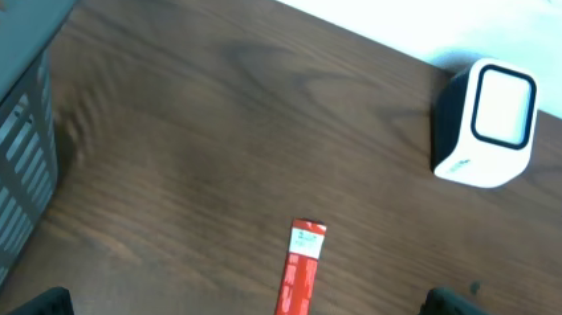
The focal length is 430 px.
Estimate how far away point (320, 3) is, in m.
0.528
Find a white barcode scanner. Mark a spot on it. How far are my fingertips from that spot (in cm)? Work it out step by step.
Where the fingertips would meet: pixel (242, 309), depth: about 9.5 cm
White barcode scanner: pixel (485, 109), depth: about 45.4 cm
Forward = object depth - fingertip depth = 45.4 - 9.5 = 35.9 cm
Right of the fingertips: about 25.4 cm
Down from the fingertips: about -8.5 cm
Total distance = sqrt(forward^2 + right^2 + down^2) = sqrt(35.9^2 + 25.4^2 + (-8.5)^2) = 44.8 cm
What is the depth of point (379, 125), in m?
0.506
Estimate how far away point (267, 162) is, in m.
0.454
